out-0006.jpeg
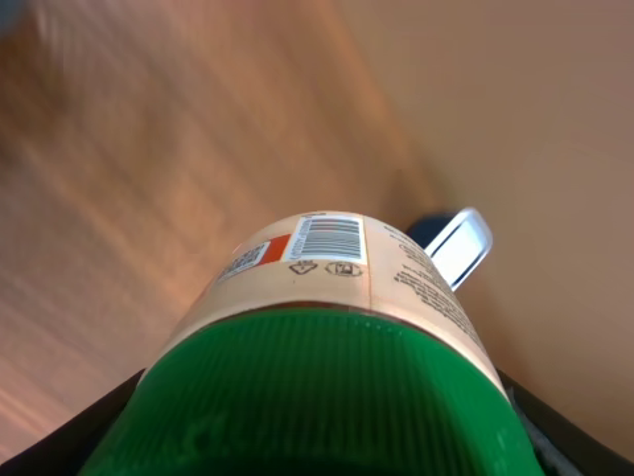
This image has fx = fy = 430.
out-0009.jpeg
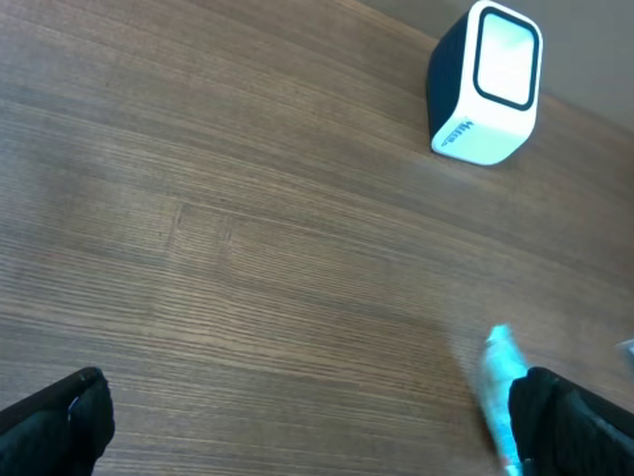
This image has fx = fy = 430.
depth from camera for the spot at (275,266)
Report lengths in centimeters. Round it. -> 31 cm.
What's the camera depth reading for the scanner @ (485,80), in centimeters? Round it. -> 38 cm.
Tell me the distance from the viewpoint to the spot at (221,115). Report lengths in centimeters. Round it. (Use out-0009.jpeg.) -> 34 cm.
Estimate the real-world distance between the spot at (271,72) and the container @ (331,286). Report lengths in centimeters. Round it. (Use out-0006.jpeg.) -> 46 cm.
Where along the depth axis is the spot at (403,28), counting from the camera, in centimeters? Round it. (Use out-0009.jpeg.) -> 47 cm.
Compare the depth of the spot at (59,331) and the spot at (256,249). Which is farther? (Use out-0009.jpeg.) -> The spot at (256,249).
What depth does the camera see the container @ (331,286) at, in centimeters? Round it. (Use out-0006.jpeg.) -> 8 cm.
